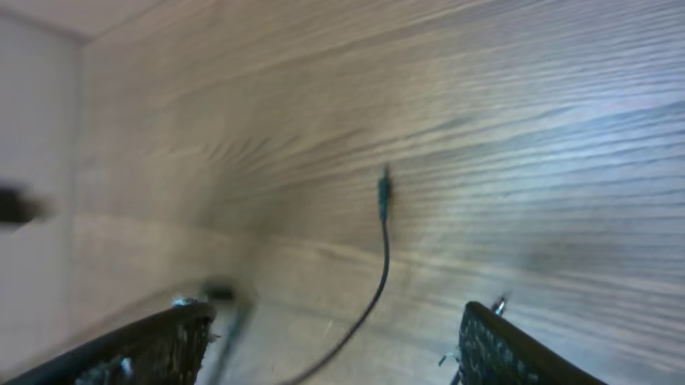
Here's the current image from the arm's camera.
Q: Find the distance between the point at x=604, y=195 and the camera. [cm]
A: It's 23.8 centimetres away.
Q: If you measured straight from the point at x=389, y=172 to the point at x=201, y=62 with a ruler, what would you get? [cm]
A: roughly 35.5 centimetres
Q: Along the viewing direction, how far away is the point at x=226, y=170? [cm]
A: 47.1 centimetres or so.
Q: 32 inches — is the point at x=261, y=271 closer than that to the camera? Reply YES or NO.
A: YES
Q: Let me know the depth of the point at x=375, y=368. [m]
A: 0.333 metres or so.
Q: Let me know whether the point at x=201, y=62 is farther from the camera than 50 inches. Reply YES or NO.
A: NO
